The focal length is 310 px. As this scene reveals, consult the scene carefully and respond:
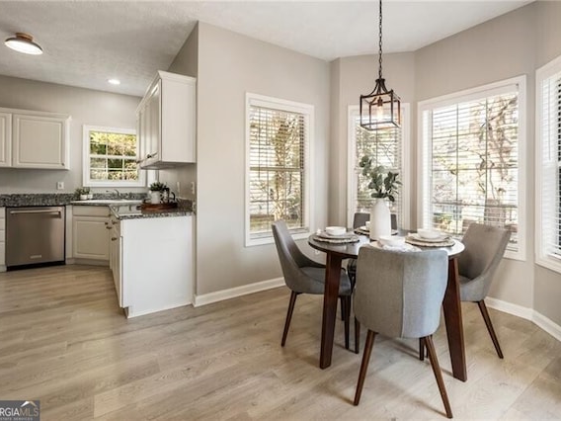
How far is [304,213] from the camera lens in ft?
12.8

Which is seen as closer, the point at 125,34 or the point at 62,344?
the point at 62,344

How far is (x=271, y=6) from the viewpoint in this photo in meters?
2.75

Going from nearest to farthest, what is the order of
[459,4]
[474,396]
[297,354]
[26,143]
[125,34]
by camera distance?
[474,396] → [297,354] → [459,4] → [125,34] → [26,143]

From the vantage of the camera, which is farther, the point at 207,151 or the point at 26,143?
the point at 26,143

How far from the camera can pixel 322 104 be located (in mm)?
3901

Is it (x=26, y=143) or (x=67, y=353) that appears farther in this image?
(x=26, y=143)

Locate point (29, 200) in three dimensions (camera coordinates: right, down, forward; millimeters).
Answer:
(-3679, -153, 4680)

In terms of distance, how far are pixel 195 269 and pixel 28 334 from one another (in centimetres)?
135

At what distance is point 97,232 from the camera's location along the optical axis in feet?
15.3

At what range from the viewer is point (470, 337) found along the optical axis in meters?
2.34

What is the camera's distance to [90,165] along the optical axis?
5189mm

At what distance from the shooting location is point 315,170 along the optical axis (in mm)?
3893

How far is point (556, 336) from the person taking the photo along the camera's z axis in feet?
7.54

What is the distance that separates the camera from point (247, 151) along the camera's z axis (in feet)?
10.9

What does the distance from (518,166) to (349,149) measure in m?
1.75

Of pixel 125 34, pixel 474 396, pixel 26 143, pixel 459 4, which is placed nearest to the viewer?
pixel 474 396

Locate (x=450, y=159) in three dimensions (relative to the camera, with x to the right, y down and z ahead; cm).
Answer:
(183, -55, 321)

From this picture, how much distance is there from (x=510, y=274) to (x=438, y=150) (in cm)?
144

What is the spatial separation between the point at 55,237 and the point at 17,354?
2836 millimetres

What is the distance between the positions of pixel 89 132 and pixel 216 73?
318 centimetres

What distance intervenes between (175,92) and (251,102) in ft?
2.55

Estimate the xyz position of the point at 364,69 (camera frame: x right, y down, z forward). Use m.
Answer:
(1.03, -1.72, 3.70)
